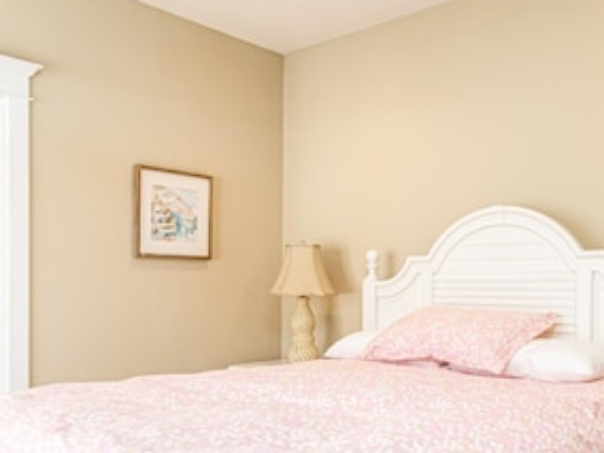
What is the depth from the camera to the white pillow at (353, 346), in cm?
316.6
